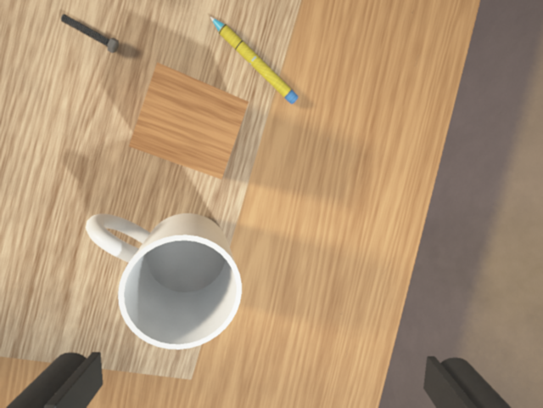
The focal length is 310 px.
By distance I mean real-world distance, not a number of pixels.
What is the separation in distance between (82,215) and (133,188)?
0.044 m

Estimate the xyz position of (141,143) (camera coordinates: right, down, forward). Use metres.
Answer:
(-0.081, -0.038, 0.194)

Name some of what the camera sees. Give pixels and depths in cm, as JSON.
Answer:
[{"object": "mug", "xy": [173, 278], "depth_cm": 26.6}, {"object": "bolt", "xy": [92, 33], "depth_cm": 22.8}, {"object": "pen", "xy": [254, 61], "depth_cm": 25.4}, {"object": "block", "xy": [188, 121], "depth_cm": 19.9}]

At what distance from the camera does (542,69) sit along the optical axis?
41.9 centimetres

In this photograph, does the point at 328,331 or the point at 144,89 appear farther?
the point at 328,331

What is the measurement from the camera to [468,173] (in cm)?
50.2

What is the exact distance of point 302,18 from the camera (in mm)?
268

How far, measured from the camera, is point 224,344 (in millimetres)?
288

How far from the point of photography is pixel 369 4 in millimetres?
280

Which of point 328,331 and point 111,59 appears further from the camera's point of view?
point 328,331

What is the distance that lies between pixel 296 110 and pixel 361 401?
0.306 meters

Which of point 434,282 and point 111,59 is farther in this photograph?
point 434,282

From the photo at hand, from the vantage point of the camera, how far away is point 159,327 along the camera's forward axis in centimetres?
20.3

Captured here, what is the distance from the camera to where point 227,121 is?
204 millimetres

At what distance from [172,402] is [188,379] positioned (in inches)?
0.99

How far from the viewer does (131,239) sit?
25.8 centimetres

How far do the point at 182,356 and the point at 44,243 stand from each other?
0.487 ft

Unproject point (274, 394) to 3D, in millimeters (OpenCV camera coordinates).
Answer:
(3, 187, 307)
